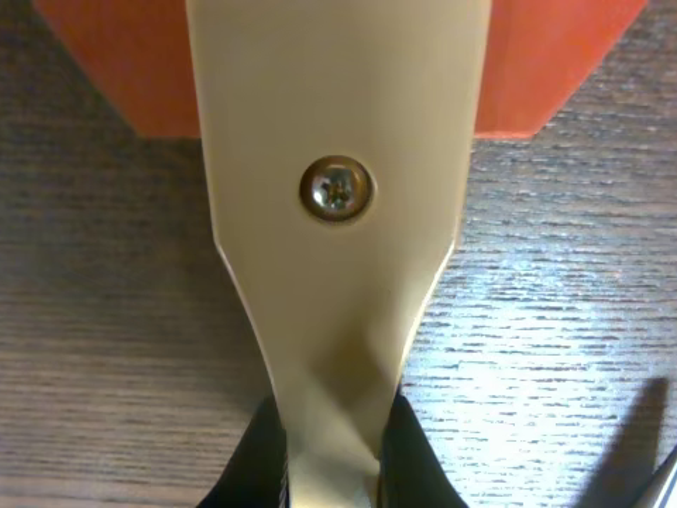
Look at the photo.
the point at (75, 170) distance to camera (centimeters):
7.6
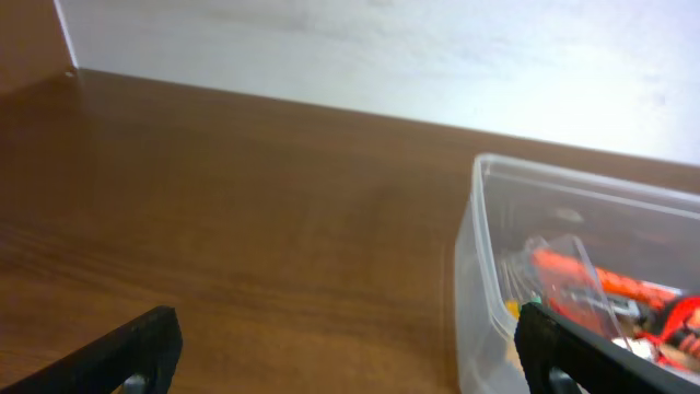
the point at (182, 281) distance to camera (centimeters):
29.2
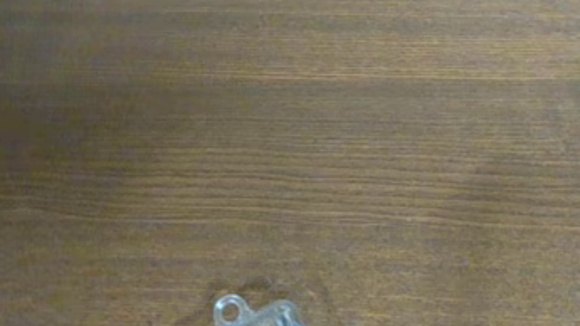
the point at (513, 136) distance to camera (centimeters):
33.9
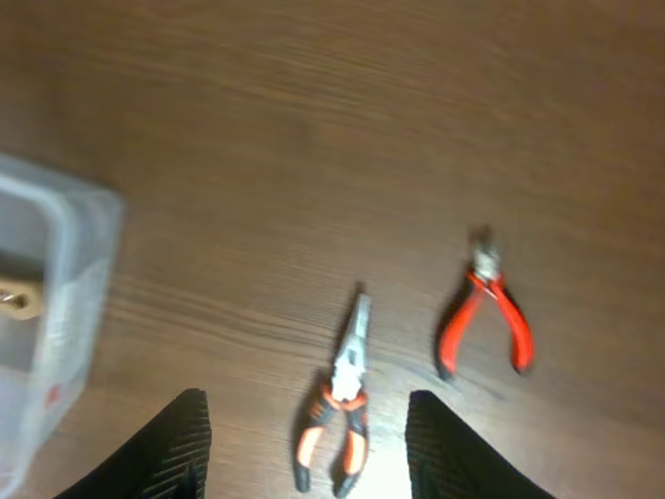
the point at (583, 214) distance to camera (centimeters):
33.0
